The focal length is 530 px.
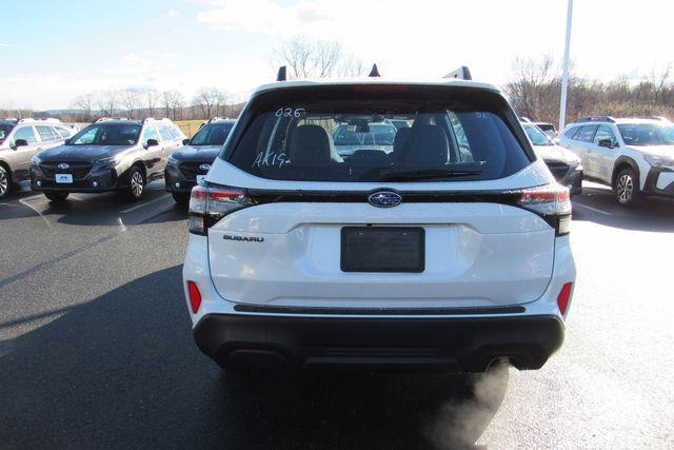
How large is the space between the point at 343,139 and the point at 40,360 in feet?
8.55

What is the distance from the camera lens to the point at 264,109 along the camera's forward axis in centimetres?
271

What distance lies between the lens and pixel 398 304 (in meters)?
2.42

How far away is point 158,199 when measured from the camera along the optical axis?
1134cm

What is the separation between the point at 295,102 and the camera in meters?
2.69

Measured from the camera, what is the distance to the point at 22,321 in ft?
14.2

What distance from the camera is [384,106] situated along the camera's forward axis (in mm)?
2664

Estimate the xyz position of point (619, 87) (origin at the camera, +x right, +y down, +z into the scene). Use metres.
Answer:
(30.56, -14.80, 56.78)

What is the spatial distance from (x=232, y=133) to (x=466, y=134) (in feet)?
3.99

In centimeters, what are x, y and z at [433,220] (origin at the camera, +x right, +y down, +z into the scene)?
(43, -2, 236)

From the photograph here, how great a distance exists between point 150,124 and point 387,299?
11.2m

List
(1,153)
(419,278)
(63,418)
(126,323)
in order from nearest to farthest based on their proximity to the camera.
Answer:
(419,278) → (63,418) → (126,323) → (1,153)

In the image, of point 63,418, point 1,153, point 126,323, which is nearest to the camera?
point 63,418

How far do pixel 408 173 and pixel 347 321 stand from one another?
74 cm

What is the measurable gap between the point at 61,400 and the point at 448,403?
90.1 inches

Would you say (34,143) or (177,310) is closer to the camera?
(177,310)

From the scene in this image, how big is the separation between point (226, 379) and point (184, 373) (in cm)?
30

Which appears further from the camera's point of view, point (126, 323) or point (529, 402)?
point (126, 323)

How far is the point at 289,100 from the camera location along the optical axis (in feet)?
8.82

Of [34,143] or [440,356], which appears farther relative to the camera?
[34,143]

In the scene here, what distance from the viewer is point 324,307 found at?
2426 mm

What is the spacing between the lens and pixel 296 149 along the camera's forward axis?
270 centimetres

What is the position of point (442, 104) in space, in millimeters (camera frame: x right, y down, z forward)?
(540, -613, 2682)
